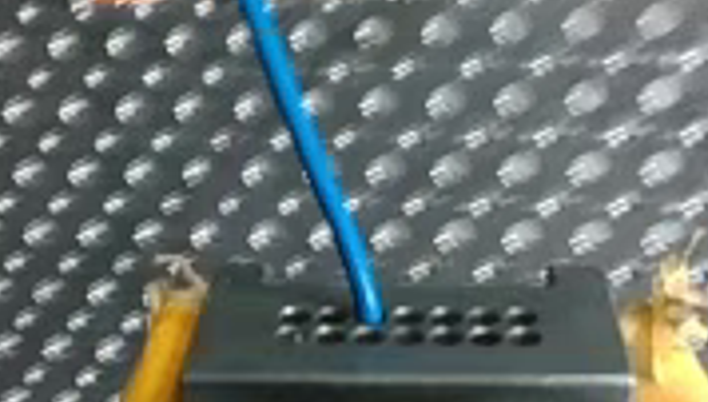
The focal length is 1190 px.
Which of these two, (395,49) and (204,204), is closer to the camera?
(395,49)

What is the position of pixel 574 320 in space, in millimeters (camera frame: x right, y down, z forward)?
(23, 12, 122)

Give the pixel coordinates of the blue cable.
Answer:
(260,33)

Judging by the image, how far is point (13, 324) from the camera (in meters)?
0.41

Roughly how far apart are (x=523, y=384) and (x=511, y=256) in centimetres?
23.5

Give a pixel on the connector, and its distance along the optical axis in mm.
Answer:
[399, 340], 120 mm

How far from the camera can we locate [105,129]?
379mm

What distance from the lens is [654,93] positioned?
323 mm

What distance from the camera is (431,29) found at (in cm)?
33.9

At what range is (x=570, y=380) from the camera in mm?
113

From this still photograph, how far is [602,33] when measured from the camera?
32.4cm

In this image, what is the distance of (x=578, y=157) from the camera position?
33.3cm

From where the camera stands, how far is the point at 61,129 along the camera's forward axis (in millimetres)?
384

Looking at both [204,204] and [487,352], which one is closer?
[487,352]

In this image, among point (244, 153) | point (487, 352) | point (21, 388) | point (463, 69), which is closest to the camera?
point (487, 352)

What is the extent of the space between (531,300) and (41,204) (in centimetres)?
29.3

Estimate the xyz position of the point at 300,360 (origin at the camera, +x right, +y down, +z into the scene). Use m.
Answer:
(-0.005, 0.016, 0.117)

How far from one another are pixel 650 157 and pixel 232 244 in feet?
0.43

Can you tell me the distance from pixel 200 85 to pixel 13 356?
12.1 centimetres
